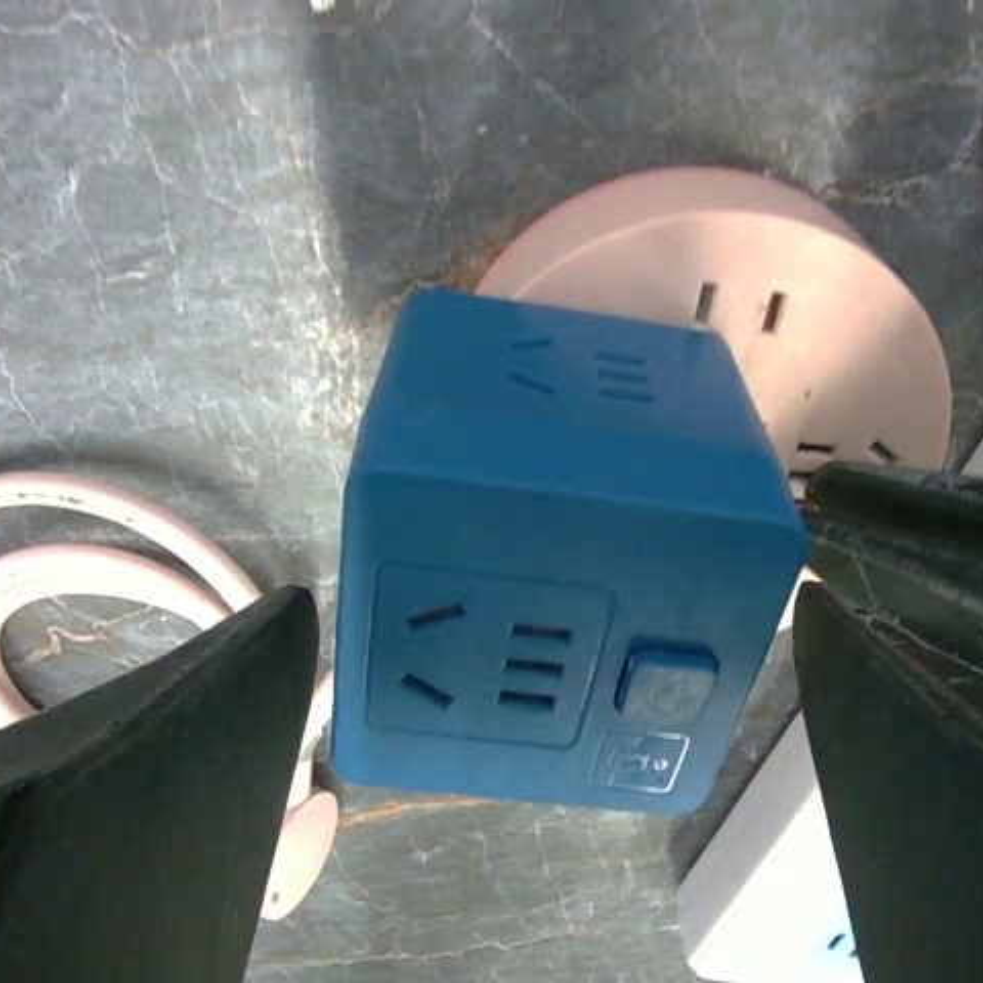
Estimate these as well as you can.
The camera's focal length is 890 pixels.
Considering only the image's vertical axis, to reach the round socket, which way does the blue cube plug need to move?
up
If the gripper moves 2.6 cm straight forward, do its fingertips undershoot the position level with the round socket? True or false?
True
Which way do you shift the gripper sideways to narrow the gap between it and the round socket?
right
